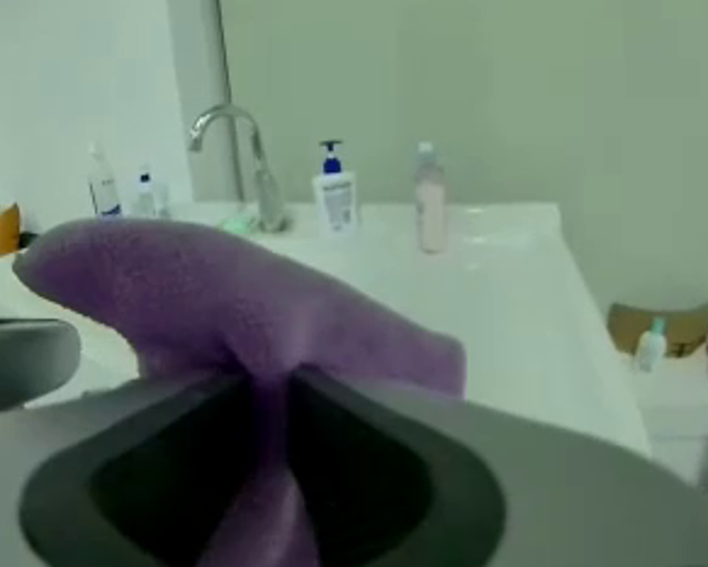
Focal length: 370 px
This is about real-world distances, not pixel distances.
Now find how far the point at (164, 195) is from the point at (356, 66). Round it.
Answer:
about 0.56 m
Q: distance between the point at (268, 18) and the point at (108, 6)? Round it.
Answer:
about 0.46 m
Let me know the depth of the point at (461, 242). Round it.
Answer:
about 0.61 m
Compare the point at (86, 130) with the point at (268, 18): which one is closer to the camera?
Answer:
the point at (268, 18)
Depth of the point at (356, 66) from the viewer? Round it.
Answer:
about 0.73 m
